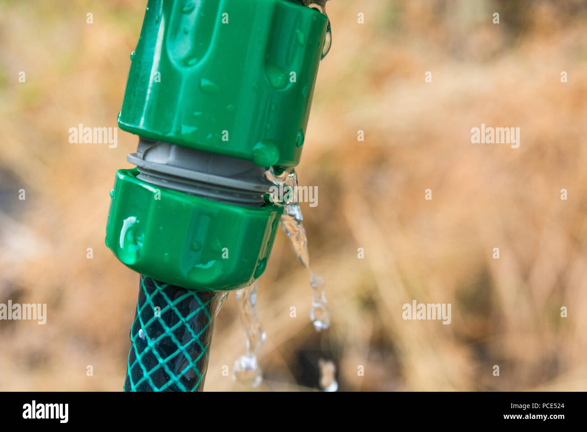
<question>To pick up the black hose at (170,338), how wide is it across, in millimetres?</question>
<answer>17 mm</answer>
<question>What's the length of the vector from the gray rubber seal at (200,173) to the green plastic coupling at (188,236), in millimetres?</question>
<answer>13 mm</answer>
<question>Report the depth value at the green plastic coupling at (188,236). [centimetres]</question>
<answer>12 cm</answer>
